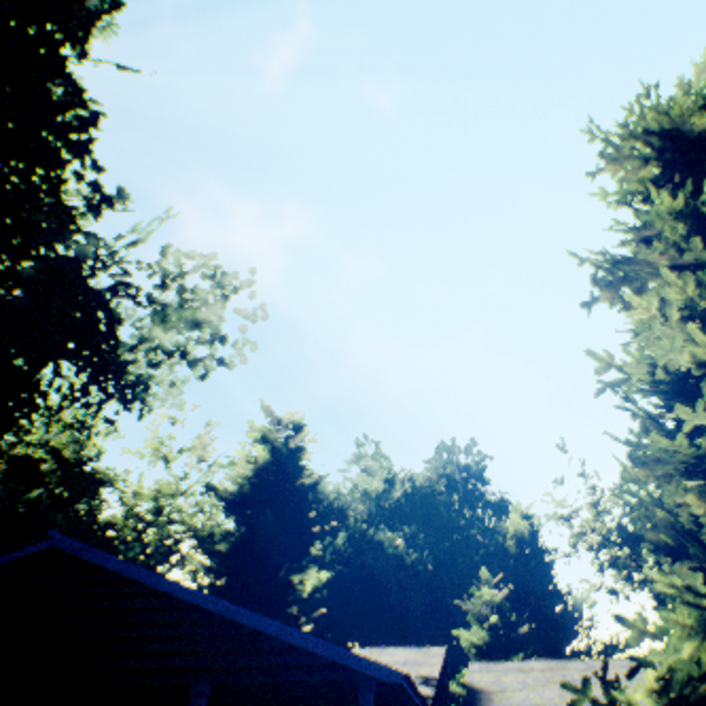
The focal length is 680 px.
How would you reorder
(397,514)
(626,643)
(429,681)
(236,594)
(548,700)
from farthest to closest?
(397,514) > (236,594) > (548,700) > (429,681) > (626,643)

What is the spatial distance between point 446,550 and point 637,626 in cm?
5413

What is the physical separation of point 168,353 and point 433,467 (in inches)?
1880

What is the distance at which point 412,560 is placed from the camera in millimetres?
54043

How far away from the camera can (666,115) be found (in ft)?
32.7

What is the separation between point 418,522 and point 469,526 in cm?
892

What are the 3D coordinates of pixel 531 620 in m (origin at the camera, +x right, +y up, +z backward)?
(14.37, -21.71, -51.79)

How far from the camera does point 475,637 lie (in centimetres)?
4033

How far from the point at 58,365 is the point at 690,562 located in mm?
34745

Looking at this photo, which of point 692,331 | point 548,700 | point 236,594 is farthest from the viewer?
point 236,594

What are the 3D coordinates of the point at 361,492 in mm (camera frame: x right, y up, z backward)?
(1211, -15341, -73508)

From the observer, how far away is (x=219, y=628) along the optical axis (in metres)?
10.8

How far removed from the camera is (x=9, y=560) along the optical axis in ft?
38.0

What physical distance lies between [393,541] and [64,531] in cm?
2818

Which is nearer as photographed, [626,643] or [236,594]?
[626,643]

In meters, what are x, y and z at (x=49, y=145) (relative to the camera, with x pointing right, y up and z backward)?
(-7.55, 5.23, -19.71)

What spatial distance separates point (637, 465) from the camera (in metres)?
8.35

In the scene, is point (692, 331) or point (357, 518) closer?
point (692, 331)

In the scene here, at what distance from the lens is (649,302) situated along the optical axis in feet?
26.0

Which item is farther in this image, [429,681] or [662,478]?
[429,681]

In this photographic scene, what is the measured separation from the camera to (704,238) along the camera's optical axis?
8.56 metres

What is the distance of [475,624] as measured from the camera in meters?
42.2

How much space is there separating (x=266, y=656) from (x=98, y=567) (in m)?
3.27
